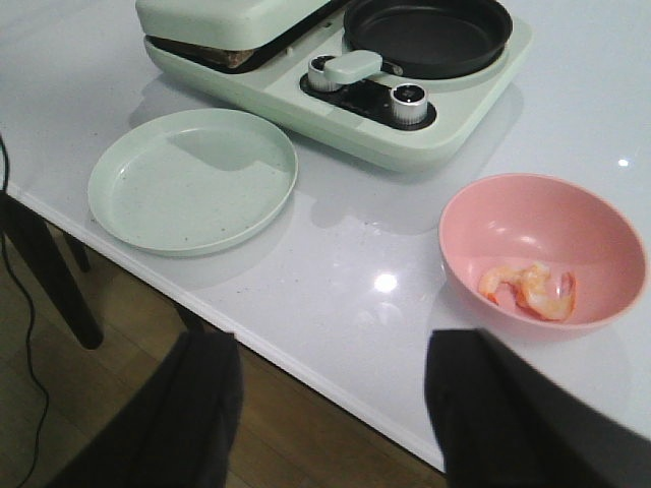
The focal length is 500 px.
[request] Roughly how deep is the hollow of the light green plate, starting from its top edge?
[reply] About 17 millimetres.
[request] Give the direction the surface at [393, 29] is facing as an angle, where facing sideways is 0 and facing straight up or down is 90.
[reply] About 88 degrees.
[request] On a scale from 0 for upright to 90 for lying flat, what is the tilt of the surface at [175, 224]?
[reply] About 89 degrees.
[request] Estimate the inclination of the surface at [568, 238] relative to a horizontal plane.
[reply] About 60 degrees.
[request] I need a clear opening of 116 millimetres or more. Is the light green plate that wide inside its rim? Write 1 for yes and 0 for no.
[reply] 1
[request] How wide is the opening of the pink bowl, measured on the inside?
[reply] About 127 millimetres.
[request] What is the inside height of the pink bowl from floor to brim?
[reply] About 50 millimetres.
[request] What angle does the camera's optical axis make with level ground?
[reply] About 51 degrees.
